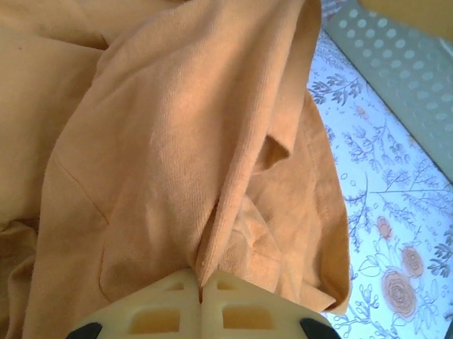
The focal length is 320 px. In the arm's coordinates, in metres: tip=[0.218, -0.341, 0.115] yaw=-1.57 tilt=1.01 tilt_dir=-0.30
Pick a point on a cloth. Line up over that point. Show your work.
Cloth: at (72, 127)
Spot straight below the gripper: (200, 285)
Offset right in the picture ≈ -0.043 m
Offset up in the picture ≈ 0.063 m
Picture right, in the arm's axes = (cos(yaw), sin(yaw)) = (cos(-1.57), sin(-1.57)) = (0.001, -1.000)
Picture up, in the arm's axes = (-sin(yaw), cos(yaw)) = (1.000, 0.001)
Move = offset right × picture right + offset up × picture up = -0.043 × (0.001, -1.000) + 0.063 × (1.000, 0.001) = (0.063, 0.043) m
Target = tip + move = (0.218, -0.341) + (0.063, 0.043) = (0.281, -0.298) m
Length of the move = √(0.063² + 0.043²) = 0.076 m
Lined up before moving (within 0.02 m)? 0.076 ≥ 0.02, so no
